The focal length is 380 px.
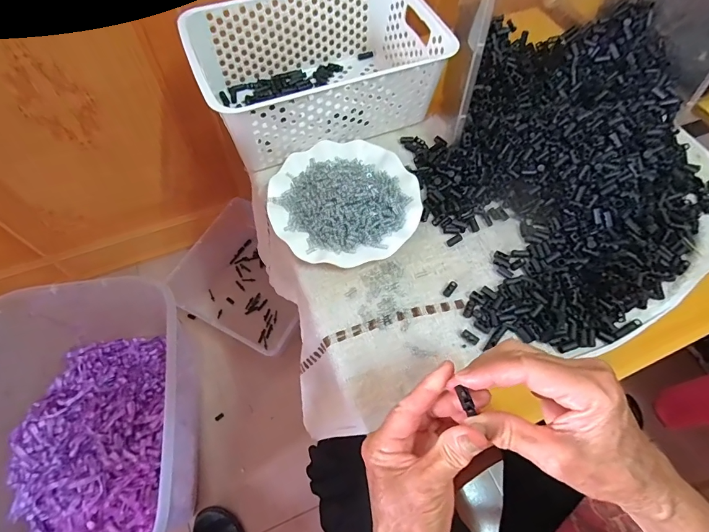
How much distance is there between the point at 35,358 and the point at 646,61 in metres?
1.27

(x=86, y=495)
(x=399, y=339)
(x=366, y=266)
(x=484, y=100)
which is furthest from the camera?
(x=86, y=495)

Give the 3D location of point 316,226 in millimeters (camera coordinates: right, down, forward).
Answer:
(-45, -45, 447)

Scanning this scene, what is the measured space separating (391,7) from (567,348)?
51.2 centimetres

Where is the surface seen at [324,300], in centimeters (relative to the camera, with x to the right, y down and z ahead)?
(-3.4, 3.9, 42.7)

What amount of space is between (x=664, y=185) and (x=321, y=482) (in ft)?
1.83

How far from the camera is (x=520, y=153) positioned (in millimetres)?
490

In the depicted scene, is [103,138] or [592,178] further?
[103,138]

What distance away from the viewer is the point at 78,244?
82.9 centimetres

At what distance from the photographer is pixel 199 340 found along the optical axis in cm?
85.8

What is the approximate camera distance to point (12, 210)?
700 millimetres

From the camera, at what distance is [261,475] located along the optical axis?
2.561ft

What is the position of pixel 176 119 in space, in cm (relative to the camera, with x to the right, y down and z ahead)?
(-32.2, -26.4, 68.5)

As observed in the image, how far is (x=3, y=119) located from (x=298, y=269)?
53.9 centimetres

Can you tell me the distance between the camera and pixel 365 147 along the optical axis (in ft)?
1.67

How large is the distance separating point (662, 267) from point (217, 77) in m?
0.63

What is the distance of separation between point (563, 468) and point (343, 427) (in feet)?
0.76

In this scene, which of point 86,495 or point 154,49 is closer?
point 154,49

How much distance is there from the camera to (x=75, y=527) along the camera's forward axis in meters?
0.66

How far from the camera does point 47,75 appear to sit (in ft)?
1.79

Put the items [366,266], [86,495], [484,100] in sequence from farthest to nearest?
[86,495]
[484,100]
[366,266]

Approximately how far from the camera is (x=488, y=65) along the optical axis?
19.98 inches

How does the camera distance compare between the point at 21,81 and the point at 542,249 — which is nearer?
the point at 542,249
